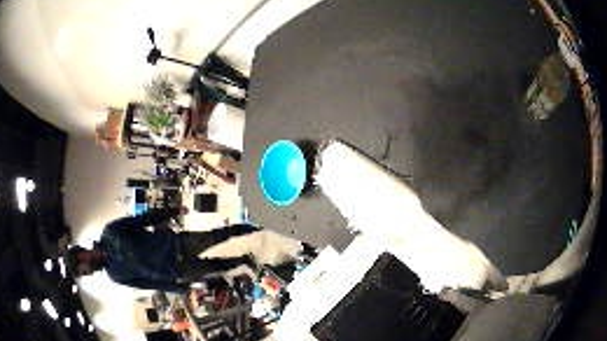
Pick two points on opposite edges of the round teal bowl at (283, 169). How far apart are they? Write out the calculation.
True size ≈ 14.4 cm
Edges: (260, 165), (304, 180)
Size in the image = sqrt((304 - 260)^2 + (180 - 165)^2) = 46 px
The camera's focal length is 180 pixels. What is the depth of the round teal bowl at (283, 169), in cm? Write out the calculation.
Depth = focal length * true size / size in the image = 180 * 14.4 / 46 = 56.3 cm
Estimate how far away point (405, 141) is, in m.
0.340
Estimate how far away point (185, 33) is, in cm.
80.5
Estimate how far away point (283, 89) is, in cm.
65.5
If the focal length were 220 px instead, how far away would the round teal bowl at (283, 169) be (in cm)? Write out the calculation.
Depth = focal length * true size / size in the image = 220 * 14.4 / 46 = 68.9 cm
